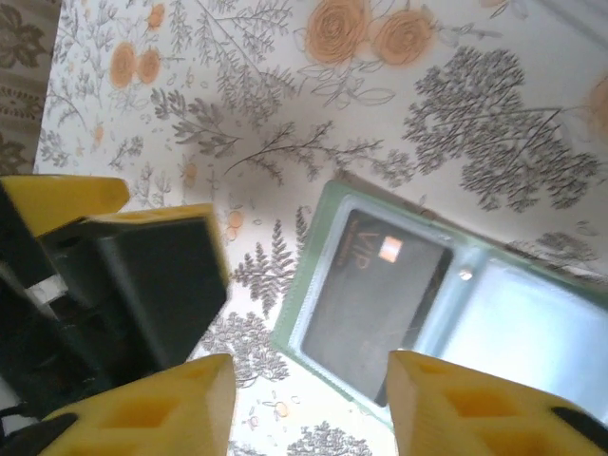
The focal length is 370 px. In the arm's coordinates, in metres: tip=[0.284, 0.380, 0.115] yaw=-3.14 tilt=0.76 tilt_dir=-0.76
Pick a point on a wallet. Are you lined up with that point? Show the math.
Wallet: at (312, 256)
Going straight down, the gripper lands at: (428, 311)
Error right in the picture ≈ -0.065 m
Error up in the picture ≈ 0.027 m
Picture right, in the arm's axes = (cos(yaw), sin(yaw)) = (cos(-3.14), sin(-3.14)) = (-1.000, -0.002)
Picture up, in the arm's axes = (-sin(yaw), cos(yaw)) = (0.002, -1.000)
Move = error right * picture right + error up * picture up = -0.065 * (-1.000, -0.002) + 0.027 * (0.002, -1.000) = (0.065, -0.027) m
Goal = tip + move = (0.284, 0.380) + (0.065, -0.027) = (0.349, 0.353) m
Distance to move = sqrt(0.065^2 + (-0.027)^2) = 0.070 m
Lined up (within 0.02 m)? 0.070 >= 0.02, so no
